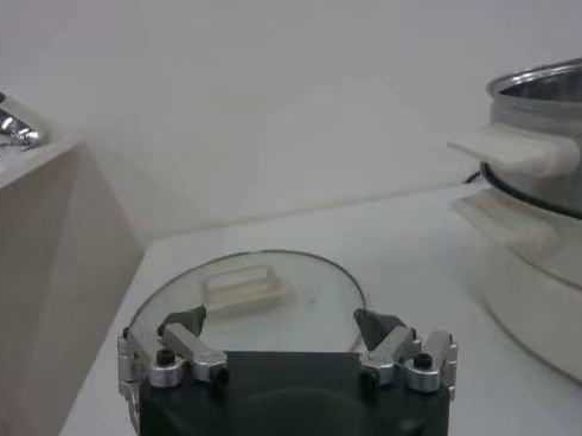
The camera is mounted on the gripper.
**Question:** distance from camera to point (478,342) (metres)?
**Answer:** The depth is 0.373 metres.

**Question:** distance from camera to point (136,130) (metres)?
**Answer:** The depth is 0.612 metres.

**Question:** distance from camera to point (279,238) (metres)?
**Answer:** The depth is 0.618 metres.

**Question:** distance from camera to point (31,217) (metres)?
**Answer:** The depth is 0.643 metres.

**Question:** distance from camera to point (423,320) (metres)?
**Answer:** The depth is 0.411 metres.

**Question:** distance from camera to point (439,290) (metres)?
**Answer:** The depth is 0.451 metres.

